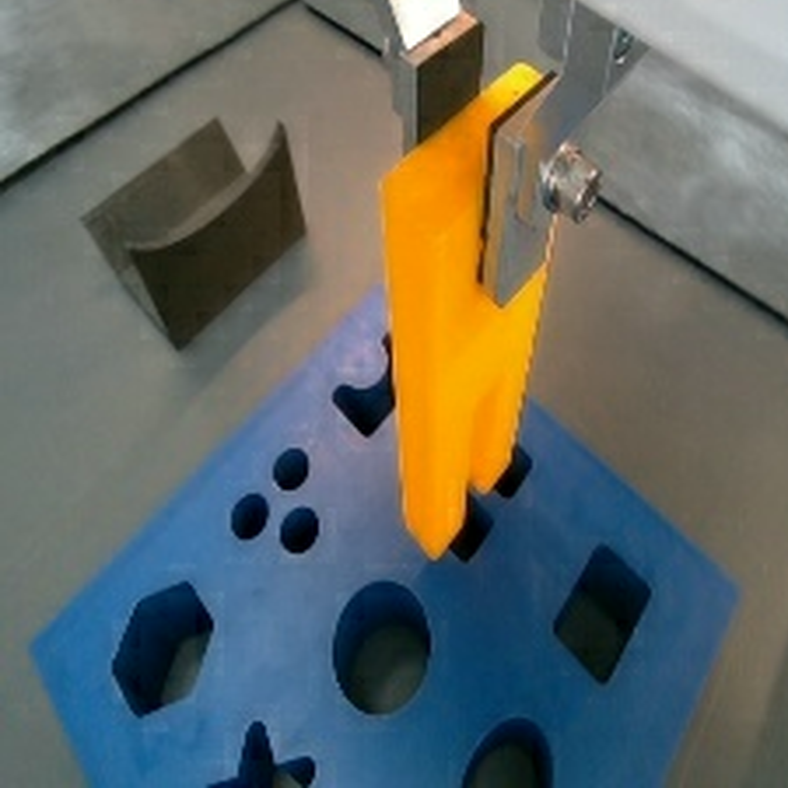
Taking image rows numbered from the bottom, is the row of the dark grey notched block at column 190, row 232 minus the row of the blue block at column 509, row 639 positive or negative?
positive
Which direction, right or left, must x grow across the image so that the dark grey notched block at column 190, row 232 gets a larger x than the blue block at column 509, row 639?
left
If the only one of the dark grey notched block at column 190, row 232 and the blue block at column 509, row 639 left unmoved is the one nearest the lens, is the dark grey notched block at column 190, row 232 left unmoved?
no
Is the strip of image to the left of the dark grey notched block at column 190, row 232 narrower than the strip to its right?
yes
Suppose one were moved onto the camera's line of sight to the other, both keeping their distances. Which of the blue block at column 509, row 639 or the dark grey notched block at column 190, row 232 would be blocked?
the dark grey notched block
